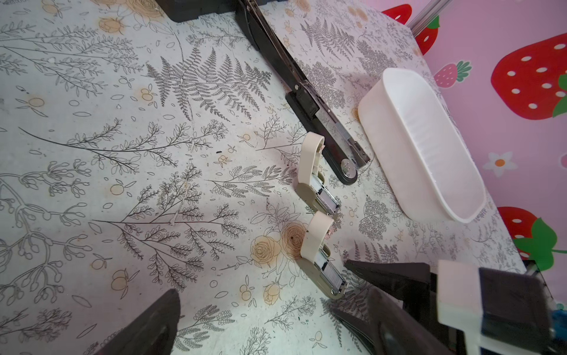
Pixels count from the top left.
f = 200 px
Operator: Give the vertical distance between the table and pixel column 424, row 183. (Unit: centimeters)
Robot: around 5.6 cm
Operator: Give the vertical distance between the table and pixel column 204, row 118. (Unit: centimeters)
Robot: around 0.0 cm
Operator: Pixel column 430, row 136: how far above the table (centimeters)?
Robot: around 3.5 cm
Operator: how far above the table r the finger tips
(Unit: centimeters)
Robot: around 10.3 cm
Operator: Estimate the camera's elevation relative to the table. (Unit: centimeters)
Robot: around 19.9 cm
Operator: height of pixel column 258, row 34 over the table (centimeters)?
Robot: around 1.8 cm
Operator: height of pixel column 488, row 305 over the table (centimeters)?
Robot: around 13.6 cm
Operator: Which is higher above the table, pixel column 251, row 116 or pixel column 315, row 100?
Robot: pixel column 315, row 100
